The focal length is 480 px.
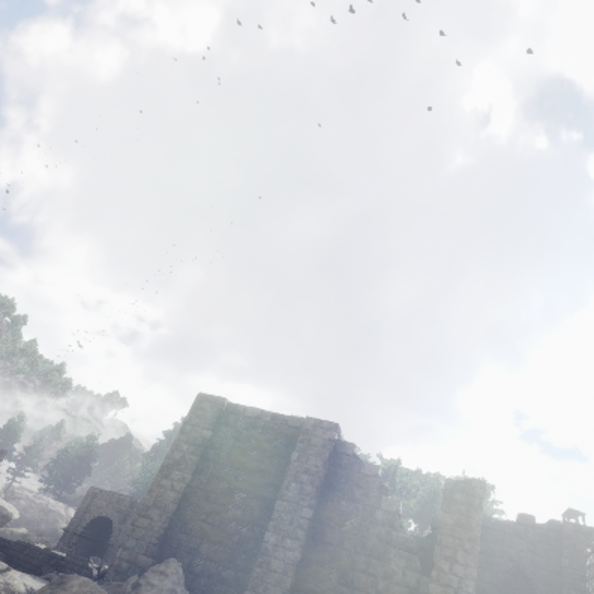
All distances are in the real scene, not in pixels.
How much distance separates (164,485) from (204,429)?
2242 millimetres

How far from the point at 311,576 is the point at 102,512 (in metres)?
26.5

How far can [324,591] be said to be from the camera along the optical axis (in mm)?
15136

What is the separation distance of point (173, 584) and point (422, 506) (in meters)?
74.2

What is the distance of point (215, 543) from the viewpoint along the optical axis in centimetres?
1678

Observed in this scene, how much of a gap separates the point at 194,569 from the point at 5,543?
10889mm

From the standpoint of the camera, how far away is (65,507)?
58.0 m

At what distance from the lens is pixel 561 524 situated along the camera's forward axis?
61.0ft

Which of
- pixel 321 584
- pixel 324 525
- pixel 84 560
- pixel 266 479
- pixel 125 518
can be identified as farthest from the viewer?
pixel 125 518

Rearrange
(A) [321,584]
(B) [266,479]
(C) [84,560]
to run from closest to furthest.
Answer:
(A) [321,584] → (B) [266,479] → (C) [84,560]

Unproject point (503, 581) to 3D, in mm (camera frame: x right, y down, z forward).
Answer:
(8116, 11172, 18250)

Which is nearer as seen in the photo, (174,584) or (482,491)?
(174,584)

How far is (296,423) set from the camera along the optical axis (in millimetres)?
18637

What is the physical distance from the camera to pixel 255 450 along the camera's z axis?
18391mm

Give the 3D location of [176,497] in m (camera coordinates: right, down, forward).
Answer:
(-4.01, 7.11, 17.84)

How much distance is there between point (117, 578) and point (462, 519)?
1117 cm

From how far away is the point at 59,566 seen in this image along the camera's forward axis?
65.4 feet

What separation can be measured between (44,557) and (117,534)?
52.7 feet

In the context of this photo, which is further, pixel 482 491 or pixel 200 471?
pixel 200 471

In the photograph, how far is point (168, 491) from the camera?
710 inches

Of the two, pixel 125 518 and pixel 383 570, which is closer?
pixel 383 570

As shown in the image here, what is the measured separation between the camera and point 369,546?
15.6 metres

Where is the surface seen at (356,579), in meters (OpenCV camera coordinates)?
(1.97, 8.85, 15.15)
